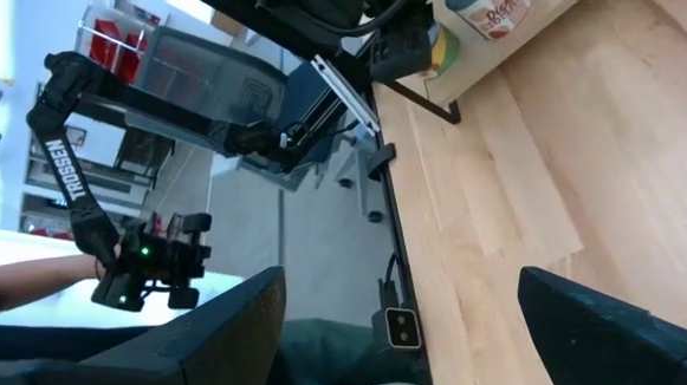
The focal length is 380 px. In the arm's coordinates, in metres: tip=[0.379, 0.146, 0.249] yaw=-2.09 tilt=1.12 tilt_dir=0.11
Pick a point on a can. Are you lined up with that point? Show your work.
Can: at (493, 18)
Going straight down, the gripper lands at: (682, 350)
Error right in the image ≈ -0.041 m
Error up in the image ≈ 0.303 m
Image right, in the arm's axes = (cos(yaw), sin(yaw)) = (cos(-2.09), sin(-2.09)) = (-0.496, -0.868)
Image up, in the arm's axes = (-sin(yaw), cos(yaw)) = (0.868, -0.496)
Move = error right * image right + error up * image up = -0.041 * (-0.496, -0.868) + 0.303 * (0.868, -0.496) = (0.283, -0.115) m
Goal = tip + move = (0.379, 0.146) + (0.283, -0.115) = (0.662, 0.031) m
Distance to move = sqrt(0.283^2 + (-0.115)^2) = 0.305 m
Lined up (within 0.02 m)? 0.305 >= 0.02, so no
